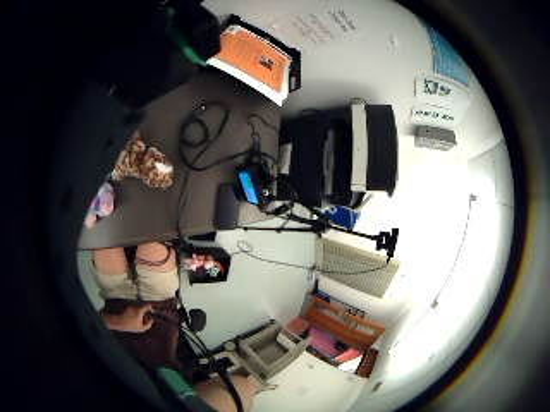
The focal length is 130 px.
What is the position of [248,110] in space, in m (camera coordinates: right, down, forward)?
(-0.110, -0.314, 0.400)

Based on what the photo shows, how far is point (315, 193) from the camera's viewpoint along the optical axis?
74.3cm

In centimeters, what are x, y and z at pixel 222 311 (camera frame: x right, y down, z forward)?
(-67.8, 135.6, 114.2)

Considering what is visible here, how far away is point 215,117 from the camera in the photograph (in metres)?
0.331

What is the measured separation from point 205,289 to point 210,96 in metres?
1.509

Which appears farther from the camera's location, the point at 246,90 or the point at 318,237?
the point at 318,237

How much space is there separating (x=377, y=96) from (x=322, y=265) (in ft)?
8.405

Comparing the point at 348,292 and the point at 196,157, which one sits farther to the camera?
the point at 348,292

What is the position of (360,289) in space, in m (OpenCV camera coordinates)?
(1.519, 1.713, 1.857)

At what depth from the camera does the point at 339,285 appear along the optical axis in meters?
2.163

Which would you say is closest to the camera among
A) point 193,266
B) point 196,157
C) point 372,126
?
point 196,157

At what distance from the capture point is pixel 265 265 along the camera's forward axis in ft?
4.995

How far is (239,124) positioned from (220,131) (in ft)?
0.274

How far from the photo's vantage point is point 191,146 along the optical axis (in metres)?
0.294

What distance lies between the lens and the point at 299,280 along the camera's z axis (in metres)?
2.151

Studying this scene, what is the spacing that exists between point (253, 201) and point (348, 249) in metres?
2.080

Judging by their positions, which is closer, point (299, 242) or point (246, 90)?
point (246, 90)

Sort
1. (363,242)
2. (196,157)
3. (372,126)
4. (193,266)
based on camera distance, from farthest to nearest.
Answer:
(363,242)
(193,266)
(372,126)
(196,157)

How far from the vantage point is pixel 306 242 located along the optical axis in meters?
2.100

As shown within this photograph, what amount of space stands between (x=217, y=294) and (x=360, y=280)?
2314 mm

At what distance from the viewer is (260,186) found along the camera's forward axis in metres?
0.367

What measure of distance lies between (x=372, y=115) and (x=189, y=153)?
81.3cm

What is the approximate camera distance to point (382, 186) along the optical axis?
50.7cm
